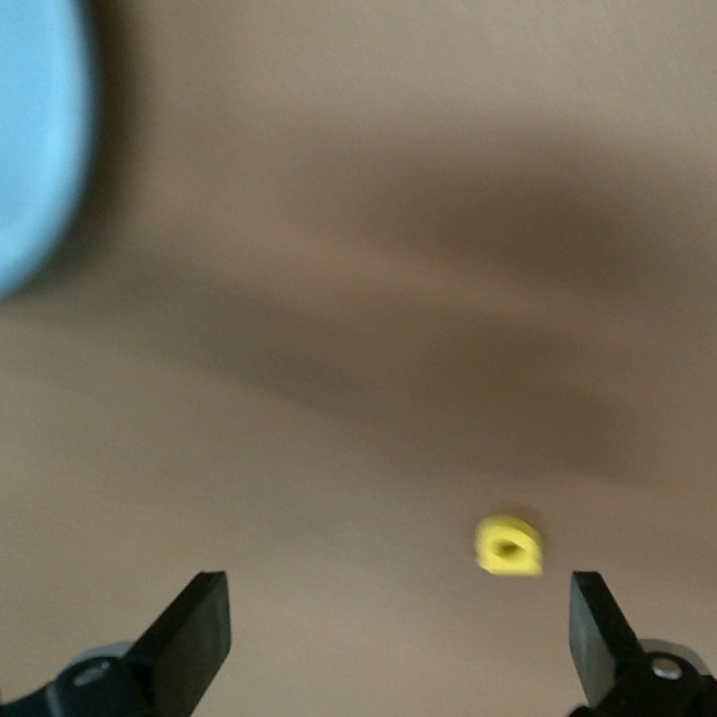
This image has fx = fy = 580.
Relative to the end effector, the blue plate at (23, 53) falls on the left.
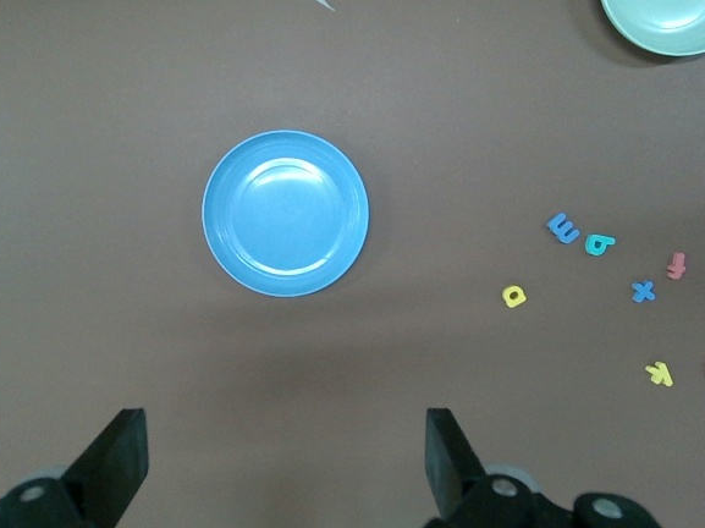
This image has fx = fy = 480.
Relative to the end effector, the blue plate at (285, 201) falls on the left.
